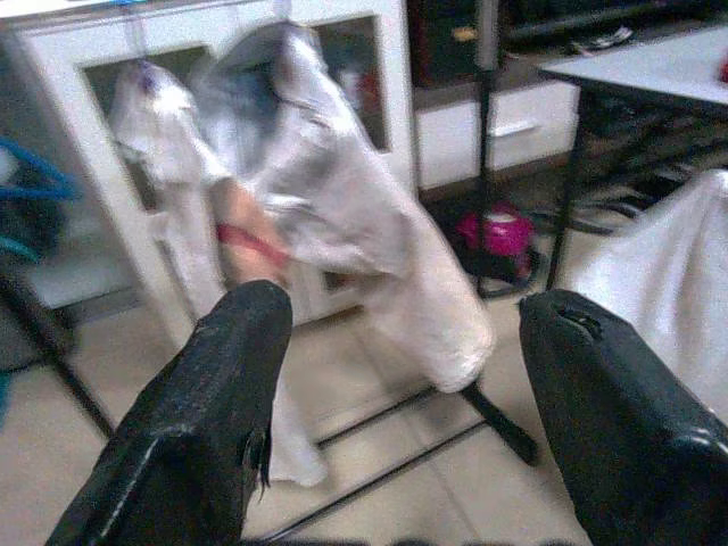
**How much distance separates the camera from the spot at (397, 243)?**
Roughly 549 mm.

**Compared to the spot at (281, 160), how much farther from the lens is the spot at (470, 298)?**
Roughly 89 mm.

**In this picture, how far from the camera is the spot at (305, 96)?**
Roughly 520 mm.

